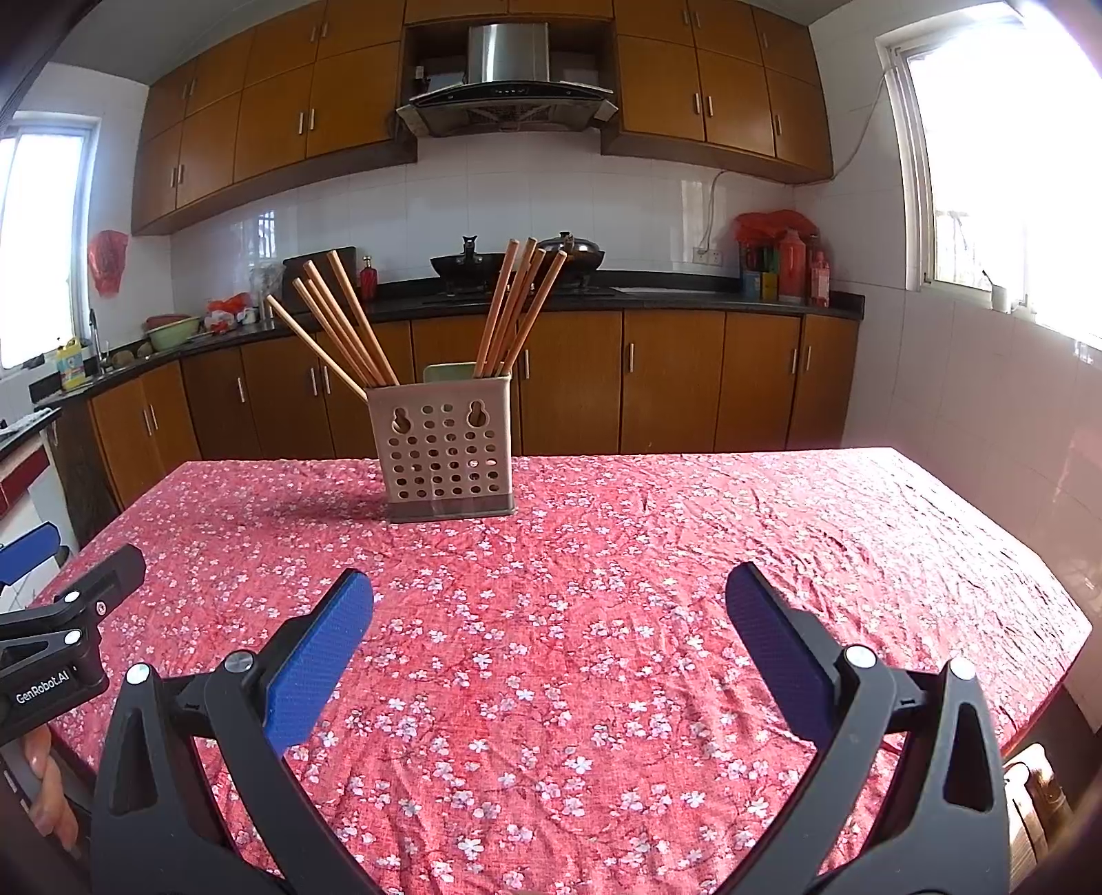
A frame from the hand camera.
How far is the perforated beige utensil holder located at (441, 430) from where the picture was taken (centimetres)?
38.2 centimetres
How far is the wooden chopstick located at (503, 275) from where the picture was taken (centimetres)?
29.8 centimetres
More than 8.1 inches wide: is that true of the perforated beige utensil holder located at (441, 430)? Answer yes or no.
no
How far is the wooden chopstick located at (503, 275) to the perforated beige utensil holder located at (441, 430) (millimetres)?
155 millimetres
